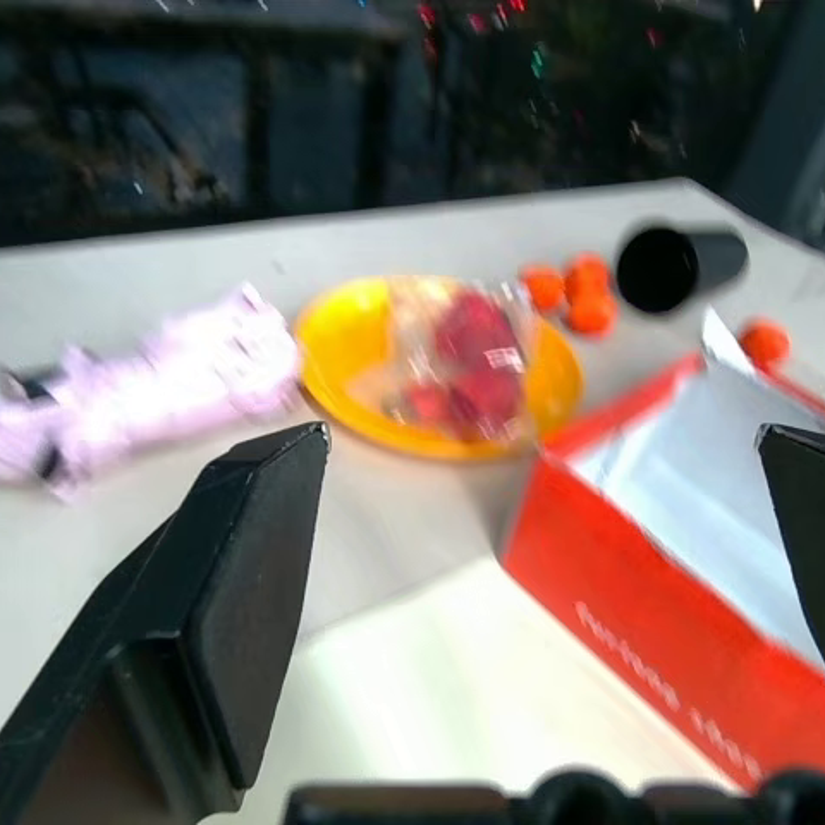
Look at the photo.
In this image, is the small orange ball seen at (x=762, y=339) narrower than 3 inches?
Yes.

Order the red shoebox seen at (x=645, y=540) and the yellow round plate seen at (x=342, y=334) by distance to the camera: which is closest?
The red shoebox.

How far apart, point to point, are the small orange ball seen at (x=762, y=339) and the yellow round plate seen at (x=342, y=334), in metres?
Around 0.340 metres.

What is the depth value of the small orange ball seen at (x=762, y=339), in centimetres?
Around 56.1 centimetres.

